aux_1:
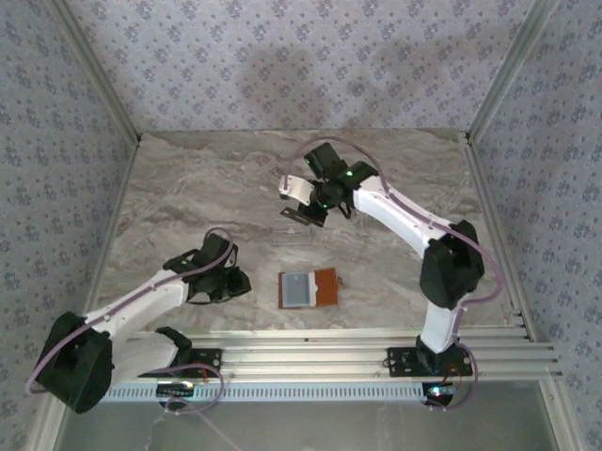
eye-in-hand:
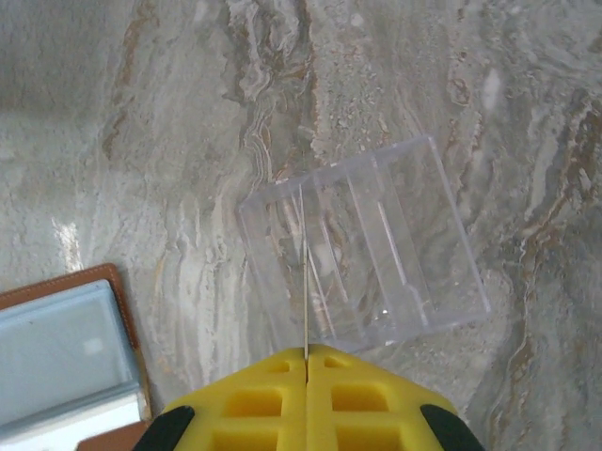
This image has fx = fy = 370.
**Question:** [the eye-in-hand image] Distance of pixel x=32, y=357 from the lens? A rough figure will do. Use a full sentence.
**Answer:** The distance from the camera to pixel x=32, y=357 is 9 inches.

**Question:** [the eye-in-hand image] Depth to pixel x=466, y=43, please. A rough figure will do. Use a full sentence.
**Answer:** Measured from the camera, pixel x=466, y=43 is 11 inches away.

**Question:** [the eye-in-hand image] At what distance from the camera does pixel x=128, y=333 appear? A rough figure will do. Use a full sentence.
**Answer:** From where the picture was taken, pixel x=128, y=333 is about 9 inches away.

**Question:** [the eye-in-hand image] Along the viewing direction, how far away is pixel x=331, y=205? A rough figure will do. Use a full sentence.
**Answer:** The distance between the lens and pixel x=331, y=205 is 10 inches.

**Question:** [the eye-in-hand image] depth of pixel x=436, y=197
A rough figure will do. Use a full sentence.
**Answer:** Relative to the camera, pixel x=436, y=197 sits at a depth of 10 inches.

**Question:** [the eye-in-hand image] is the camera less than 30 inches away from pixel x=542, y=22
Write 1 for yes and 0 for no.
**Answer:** 1

